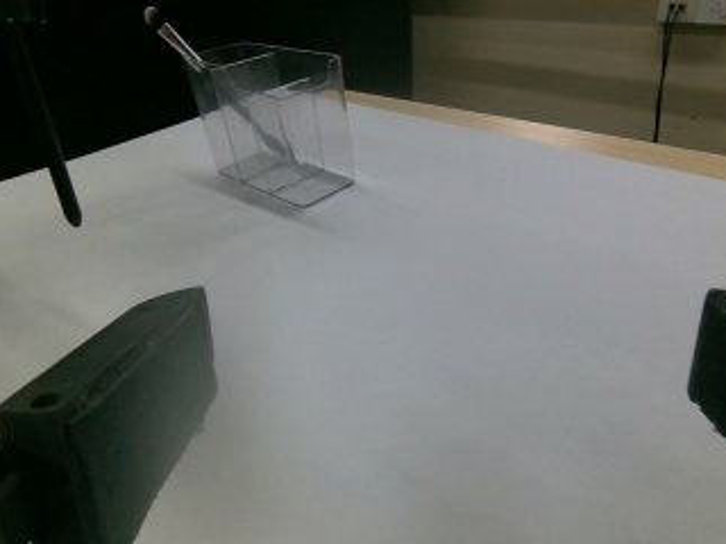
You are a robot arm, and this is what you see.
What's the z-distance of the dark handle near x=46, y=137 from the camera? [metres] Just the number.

0.244

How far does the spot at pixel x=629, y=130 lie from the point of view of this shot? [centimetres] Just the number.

136.6

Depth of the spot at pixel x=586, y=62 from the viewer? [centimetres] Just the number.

135.7

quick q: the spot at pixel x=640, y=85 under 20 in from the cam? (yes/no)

no

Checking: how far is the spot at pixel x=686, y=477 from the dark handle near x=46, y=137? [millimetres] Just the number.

312

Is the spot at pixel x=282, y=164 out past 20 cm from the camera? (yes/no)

yes

